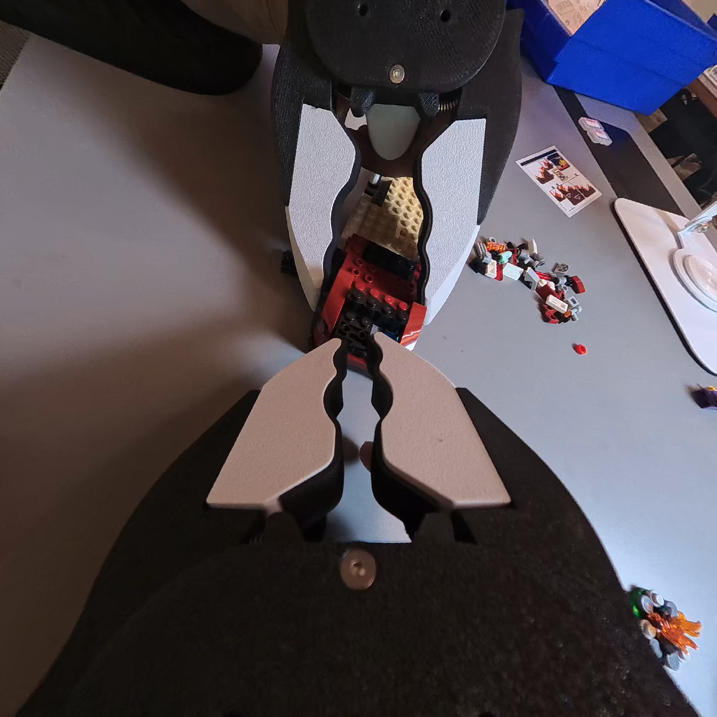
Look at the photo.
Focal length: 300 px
> From this vantage point, how far off is the red stud at 579,348? Roughly is fine. Use a full sentence.
In camera coordinates, the red stud at 579,348 has a depth of 23 cm.
> How far off is the small black brick at 352,329 from whoever took this picture? Roughly is fine. Use a full sentence.
Seen from the camera, the small black brick at 352,329 lies at a depth of 14 cm.
> Distance of the leaflet at 559,180 from the lens? Roughly is fine. Use a full sentence.
The leaflet at 559,180 appears at a camera distance of 34 cm.
> distance from camera to the model at 369,279? Roughly is fine. Use a full sentence.
From the viewpoint of this photo, the model at 369,279 is 16 cm away.
